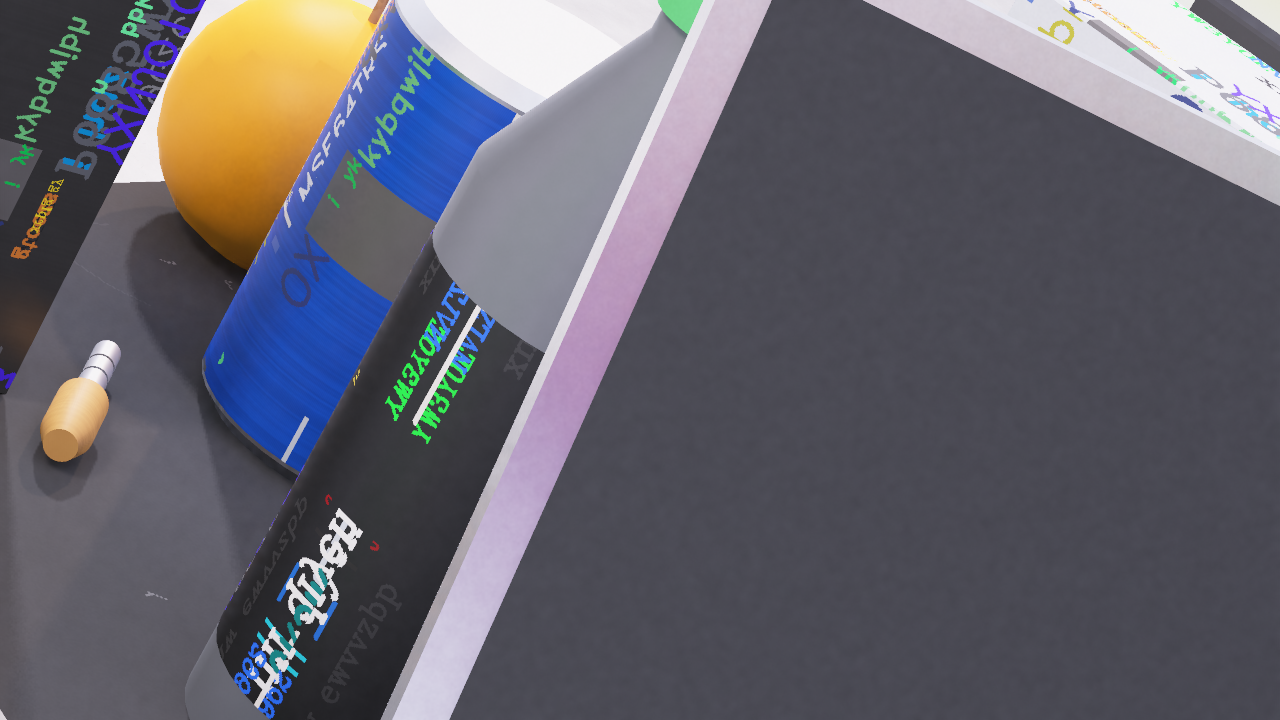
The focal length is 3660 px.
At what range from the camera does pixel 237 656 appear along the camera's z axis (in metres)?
0.715

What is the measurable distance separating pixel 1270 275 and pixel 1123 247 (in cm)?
2.8

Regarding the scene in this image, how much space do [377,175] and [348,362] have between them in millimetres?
43

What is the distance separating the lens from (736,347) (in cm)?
62.5

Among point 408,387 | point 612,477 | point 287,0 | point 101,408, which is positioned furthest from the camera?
point 287,0

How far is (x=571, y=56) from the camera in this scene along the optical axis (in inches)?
32.75

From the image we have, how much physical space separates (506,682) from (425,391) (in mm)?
83

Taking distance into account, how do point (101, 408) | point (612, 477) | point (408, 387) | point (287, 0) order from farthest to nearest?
1. point (287, 0)
2. point (101, 408)
3. point (408, 387)
4. point (612, 477)

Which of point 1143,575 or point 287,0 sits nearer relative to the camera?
point 1143,575

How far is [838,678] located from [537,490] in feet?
0.207

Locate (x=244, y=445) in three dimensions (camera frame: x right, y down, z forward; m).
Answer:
(-0.091, 0.020, 0.840)

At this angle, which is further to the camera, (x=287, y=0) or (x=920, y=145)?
(x=287, y=0)

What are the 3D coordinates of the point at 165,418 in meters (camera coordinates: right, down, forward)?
(-0.108, 0.013, 0.832)

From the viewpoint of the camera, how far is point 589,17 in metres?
4.255

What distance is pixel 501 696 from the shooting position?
0.620 m

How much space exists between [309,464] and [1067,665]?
6.25 inches

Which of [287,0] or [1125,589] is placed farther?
[287,0]

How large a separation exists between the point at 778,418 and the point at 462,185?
94 mm

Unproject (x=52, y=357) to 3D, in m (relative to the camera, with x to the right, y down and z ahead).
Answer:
(-0.133, -0.001, 0.830)

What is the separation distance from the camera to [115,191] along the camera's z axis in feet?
3.043

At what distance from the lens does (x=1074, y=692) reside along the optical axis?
64.5 cm

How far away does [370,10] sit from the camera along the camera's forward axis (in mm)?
921

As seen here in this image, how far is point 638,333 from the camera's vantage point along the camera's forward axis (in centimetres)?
62.1
